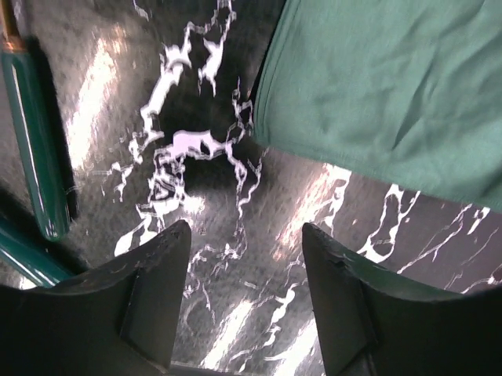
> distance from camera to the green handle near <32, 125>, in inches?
About 4.8 in
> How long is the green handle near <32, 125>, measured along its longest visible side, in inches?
About 3.2 in
